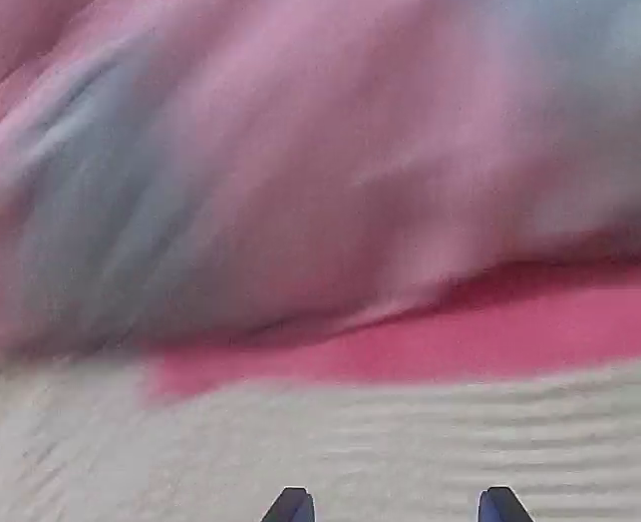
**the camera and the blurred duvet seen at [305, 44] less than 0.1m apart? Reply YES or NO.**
NO.

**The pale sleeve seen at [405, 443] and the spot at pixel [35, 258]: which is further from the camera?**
spot at pixel [35, 258]

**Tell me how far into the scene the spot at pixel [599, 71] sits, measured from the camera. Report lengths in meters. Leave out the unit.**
0.329

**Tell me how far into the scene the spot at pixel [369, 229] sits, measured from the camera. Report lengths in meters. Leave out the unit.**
0.382

